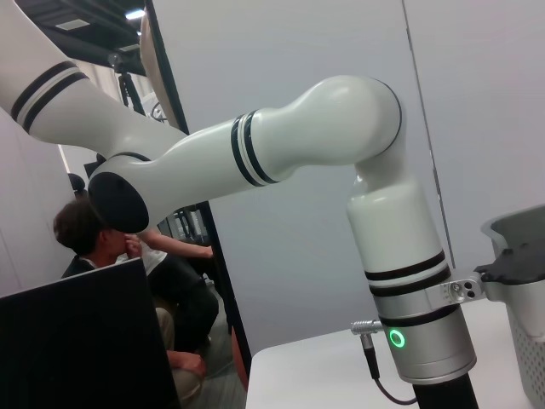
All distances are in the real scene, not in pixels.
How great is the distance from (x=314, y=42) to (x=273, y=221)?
331 mm

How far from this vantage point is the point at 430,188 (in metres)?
0.91

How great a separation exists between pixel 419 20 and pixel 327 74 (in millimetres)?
170

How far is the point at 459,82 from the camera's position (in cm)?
85.7

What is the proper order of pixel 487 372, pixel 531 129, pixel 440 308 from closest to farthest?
pixel 440 308, pixel 487 372, pixel 531 129

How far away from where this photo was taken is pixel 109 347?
72.3 centimetres

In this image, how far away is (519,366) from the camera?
0.55 m

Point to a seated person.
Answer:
(94,247)

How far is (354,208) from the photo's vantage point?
15.83 inches

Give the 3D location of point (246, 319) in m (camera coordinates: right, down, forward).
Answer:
(-0.062, 0.224, 1.035)

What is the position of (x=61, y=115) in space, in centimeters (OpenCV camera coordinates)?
(-19.0, -8.2, 45.9)

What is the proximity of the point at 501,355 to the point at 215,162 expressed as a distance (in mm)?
460

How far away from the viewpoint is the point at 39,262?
2.51 metres

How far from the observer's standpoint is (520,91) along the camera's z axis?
840 mm

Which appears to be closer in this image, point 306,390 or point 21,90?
point 21,90

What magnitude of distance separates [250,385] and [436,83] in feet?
1.85

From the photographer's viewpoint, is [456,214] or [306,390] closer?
[306,390]

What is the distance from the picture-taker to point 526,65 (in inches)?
32.67
